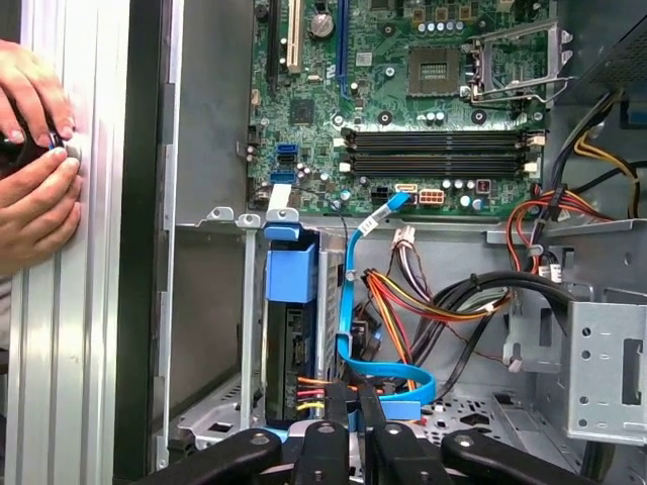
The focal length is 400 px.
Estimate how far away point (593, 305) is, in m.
0.173
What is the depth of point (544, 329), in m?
0.271
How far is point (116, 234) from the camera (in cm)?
40.1
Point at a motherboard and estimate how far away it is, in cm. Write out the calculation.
Location: (382, 98)
Edge pixels: (251, 109), (545, 109)
Size in the image = 545 - 251 = 294 px
True size ~ 24.2 cm
Distance from the camera = focal length * true size / size in the image = 400 * 24.2 / 294 = 32.9 cm
